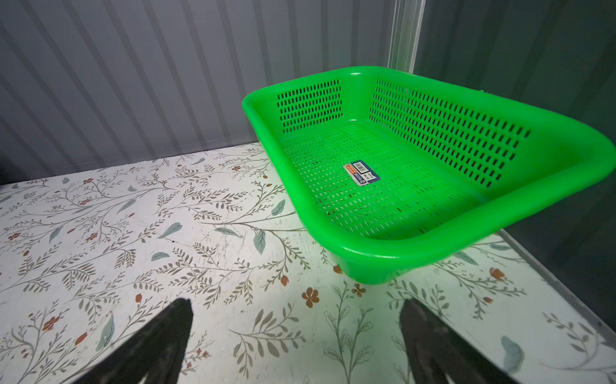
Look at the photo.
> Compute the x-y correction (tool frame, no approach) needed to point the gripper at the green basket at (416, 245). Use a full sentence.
Lining the jaws up with the green basket at (416, 245) requires a translation of 7.0 cm right and 0.4 cm up.
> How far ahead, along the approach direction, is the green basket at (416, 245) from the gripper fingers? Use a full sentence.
To be level with the green basket at (416, 245), the gripper must still advance 3.3 cm.
